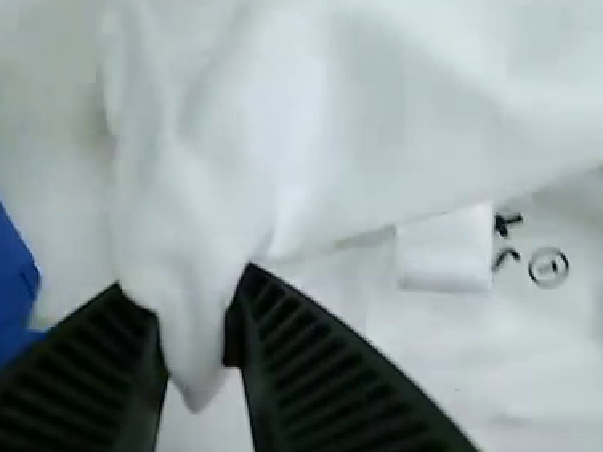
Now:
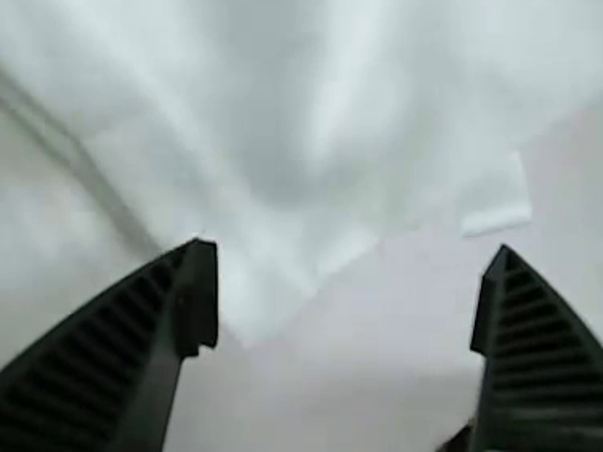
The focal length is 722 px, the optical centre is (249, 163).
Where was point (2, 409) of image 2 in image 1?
on the gripper
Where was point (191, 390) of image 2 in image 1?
out of view
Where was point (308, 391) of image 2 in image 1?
out of view
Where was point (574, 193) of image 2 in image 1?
out of view
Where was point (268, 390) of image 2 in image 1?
out of view
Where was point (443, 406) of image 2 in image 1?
out of view
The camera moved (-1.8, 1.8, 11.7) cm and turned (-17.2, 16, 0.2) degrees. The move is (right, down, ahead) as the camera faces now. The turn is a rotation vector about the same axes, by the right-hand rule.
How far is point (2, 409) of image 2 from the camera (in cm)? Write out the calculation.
In image 1: it moves with the camera, so can't triangulate
Depth ≈ 8.8 cm
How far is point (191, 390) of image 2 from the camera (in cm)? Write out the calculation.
In image 1: out of view, so can't triangulate
Depth ≈ 18.9 cm
